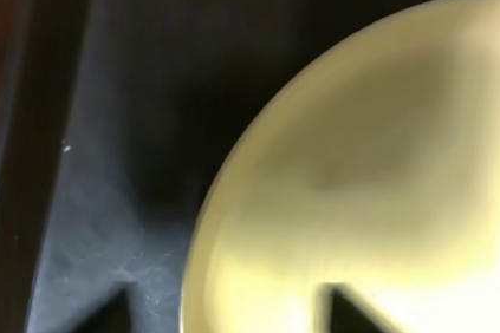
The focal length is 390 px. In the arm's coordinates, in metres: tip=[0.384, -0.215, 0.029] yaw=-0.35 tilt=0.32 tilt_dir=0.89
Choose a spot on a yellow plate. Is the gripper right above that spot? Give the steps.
Yellow plate: at (410, 169)
Spot straight below the gripper: (216, 281)
Gap right in the image ≈ 0.057 m
Gap up in the image ≈ 0.031 m
Image right, in the arm's axes = (cos(yaw), sin(yaw)) = (cos(-0.35), sin(-0.35)) = (0.939, -0.343)
Image up, in the arm's axes = (-sin(yaw), cos(yaw)) = (0.343, 0.939)
Move = gap right * image right + gap up * image up = 0.057 * (0.939, -0.343) + 0.031 * (0.343, 0.939) = (0.064, 0.010) m
Goal = tip + move = (0.384, -0.215) + (0.064, 0.010) = (0.448, -0.205) m
Length of the move = sqrt(0.064^2 + 0.010^2) = 0.065 m
Lined up (within 0.02 m)? 0.065 >= 0.02, so no
